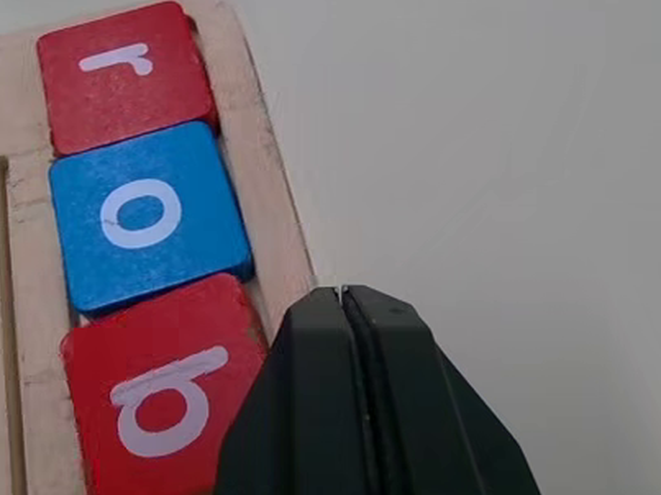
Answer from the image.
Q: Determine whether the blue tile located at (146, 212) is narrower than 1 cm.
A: no
